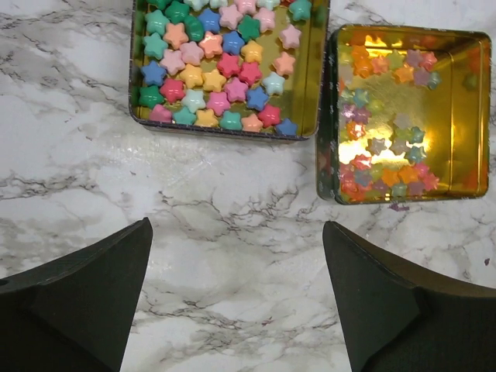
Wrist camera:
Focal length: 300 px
The gold tin located at (452, 111): still ahead of the fingertips after they advance 430 mm in the direction they face? Reply YES or NO.
Answer: NO
Is the gripper to the left of the gold tin located at (452, 111) in the image? Reply YES or NO.
Answer: YES
